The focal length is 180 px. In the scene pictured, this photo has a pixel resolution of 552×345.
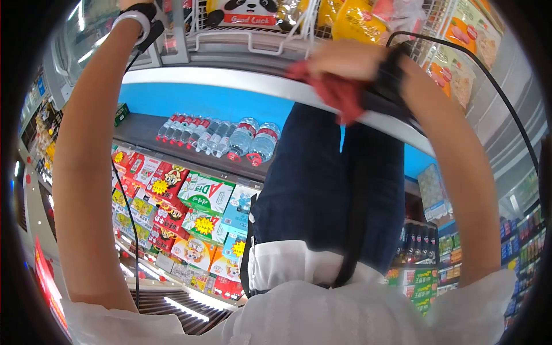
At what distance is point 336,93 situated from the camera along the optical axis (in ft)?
0.639

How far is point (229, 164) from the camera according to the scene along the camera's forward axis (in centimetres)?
113.4

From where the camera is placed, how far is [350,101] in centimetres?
19.6

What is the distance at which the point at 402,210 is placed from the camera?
371mm

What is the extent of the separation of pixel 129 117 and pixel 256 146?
5.453ft

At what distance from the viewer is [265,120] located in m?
1.249

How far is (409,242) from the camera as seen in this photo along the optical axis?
101.1 cm

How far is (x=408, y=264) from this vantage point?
90.2cm

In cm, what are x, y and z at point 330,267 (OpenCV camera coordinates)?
(7.9, 15.2, 26.7)

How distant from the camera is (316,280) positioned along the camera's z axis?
26.7cm

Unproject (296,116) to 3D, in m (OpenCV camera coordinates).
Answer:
(0.032, -0.169, 0.465)

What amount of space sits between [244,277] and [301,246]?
0.524 feet

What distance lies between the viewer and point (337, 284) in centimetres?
25.7

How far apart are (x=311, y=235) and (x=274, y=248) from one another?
0.069 m

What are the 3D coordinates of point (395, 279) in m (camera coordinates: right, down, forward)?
(0.690, 0.632, 0.804)
